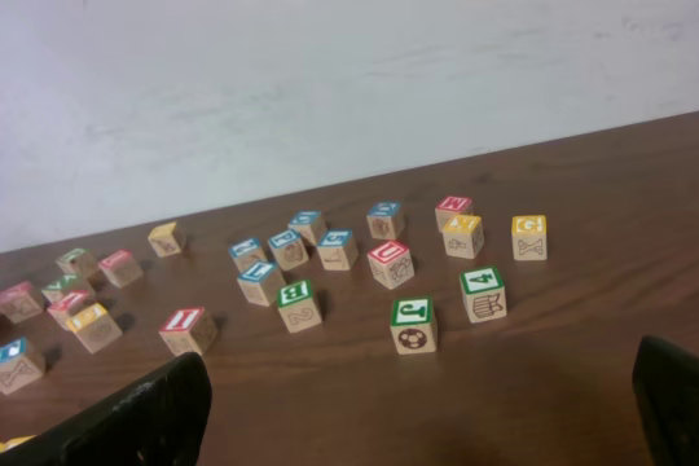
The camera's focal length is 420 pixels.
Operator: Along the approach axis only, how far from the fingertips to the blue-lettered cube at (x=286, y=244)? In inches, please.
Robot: 12.8
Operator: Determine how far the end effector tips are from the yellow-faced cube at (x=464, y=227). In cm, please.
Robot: 31.4
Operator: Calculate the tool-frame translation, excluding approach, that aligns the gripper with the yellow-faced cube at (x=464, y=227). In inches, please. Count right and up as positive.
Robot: (2.0, -3.6)
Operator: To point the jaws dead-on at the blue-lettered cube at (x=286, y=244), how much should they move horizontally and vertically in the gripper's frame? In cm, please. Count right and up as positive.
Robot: (-13.2, -12.5)
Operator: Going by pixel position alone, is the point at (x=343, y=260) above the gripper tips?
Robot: yes
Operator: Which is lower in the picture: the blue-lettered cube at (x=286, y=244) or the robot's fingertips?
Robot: the robot's fingertips
